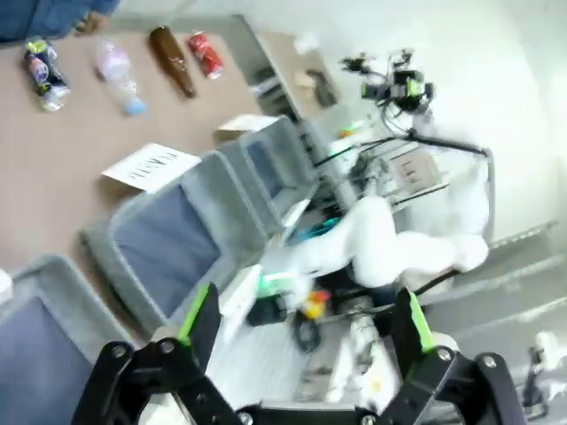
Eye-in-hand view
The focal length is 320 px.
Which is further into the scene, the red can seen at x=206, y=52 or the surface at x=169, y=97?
the red can seen at x=206, y=52
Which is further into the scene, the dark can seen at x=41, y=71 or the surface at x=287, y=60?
the surface at x=287, y=60
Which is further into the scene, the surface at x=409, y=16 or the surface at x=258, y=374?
the surface at x=409, y=16
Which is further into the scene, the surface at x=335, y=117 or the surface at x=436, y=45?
the surface at x=436, y=45
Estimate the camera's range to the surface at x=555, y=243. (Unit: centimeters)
about 276 centimeters
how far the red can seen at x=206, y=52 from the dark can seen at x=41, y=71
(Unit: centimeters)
about 47 centimeters
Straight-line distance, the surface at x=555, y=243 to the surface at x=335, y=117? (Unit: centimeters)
about 302 centimeters
